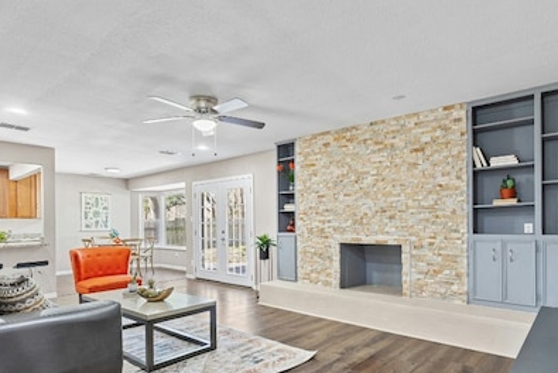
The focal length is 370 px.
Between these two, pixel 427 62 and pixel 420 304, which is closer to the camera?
pixel 427 62

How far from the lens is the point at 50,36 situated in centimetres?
272

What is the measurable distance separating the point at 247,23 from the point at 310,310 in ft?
11.6

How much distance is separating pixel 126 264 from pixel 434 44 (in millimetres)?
4707

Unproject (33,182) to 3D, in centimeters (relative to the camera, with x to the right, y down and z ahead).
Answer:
(-434, -2, 688)

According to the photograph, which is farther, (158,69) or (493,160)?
(493,160)

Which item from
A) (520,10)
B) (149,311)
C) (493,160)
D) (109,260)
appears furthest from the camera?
(109,260)

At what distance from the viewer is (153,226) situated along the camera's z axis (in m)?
10.2

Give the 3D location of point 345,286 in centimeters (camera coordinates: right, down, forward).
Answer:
(93, 140, 502)

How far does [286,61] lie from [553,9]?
1779mm

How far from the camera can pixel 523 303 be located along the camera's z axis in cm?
350

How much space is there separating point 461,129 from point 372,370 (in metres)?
2.71

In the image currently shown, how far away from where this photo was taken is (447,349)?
130 inches

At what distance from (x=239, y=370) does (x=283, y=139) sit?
3.74 m

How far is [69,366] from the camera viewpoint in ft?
6.77

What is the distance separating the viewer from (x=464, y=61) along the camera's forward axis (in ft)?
9.91

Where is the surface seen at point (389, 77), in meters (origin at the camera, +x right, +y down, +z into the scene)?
(0.98, -0.95, 3.35)

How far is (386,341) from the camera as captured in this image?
3594 millimetres

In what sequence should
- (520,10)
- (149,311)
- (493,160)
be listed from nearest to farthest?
(520,10), (149,311), (493,160)

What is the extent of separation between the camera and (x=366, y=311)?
4176mm

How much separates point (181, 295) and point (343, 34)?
271 centimetres

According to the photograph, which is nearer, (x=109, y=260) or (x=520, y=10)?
(x=520, y=10)

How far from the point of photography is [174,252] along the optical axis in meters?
9.42
